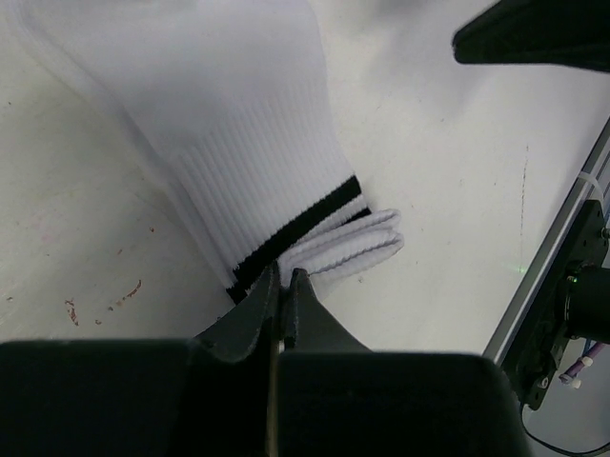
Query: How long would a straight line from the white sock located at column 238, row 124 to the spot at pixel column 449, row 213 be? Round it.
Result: 0.15m
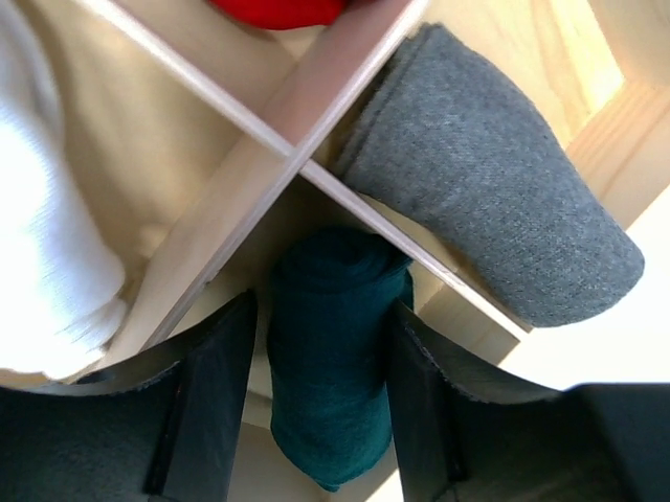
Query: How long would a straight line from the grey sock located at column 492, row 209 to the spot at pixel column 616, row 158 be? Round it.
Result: 0.08m
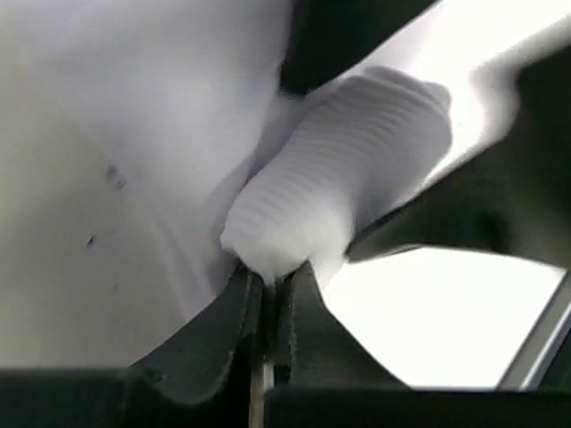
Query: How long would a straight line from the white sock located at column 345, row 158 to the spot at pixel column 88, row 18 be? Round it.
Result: 0.07m
